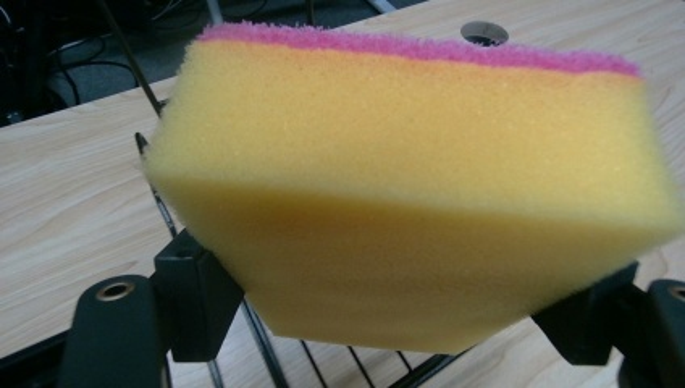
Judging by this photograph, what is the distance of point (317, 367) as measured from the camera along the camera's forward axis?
18.6cm

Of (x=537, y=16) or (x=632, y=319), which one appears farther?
(x=537, y=16)

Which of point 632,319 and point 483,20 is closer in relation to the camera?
point 632,319

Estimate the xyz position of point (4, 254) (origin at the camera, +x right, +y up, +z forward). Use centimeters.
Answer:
(-21.6, -3.8, 22.3)

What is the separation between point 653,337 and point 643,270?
210mm

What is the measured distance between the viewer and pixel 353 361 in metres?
0.188

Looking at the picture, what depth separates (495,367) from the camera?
0.186 m

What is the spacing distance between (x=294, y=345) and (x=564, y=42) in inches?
15.49

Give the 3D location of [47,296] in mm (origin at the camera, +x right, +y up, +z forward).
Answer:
(-176, -61, 207)

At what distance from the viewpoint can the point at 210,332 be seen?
2.87 inches

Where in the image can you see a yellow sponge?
[412,194]

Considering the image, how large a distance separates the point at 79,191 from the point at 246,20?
1.611 meters

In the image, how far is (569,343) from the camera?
74 millimetres

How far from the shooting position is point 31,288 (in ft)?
0.689

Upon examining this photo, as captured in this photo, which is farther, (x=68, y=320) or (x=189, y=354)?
(x=68, y=320)

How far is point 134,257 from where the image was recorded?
0.729 ft

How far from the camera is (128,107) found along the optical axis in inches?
11.98
